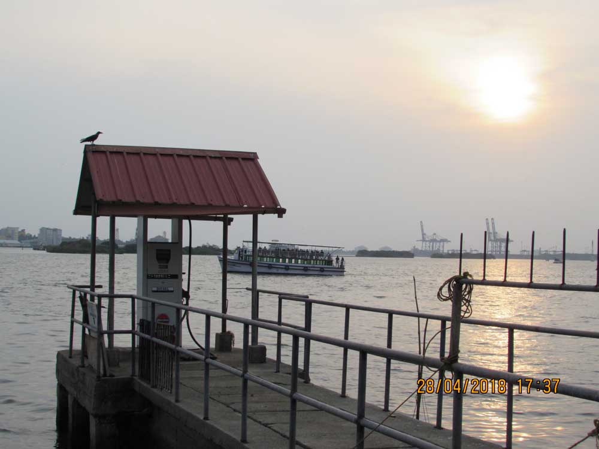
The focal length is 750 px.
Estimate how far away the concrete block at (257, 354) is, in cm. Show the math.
Endpoints: (257, 344), (257, 364)
Physical span ≈ 26.6 cm
Span in the image = 364 − 344 = 20 px
Depth = focal length × physical span ÷ span in the image = 750 × 26.6 ÷ 20 = 997.5 cm
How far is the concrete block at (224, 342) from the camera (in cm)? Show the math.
Endpoints: (226, 331), (226, 352)
Physical span ≈ 31.3 cm
Span in the image = 352 − 331 = 21 px
Depth = focal length × physical span ÷ span in the image = 750 × 31.3 ÷ 21 = 1117.9 cm
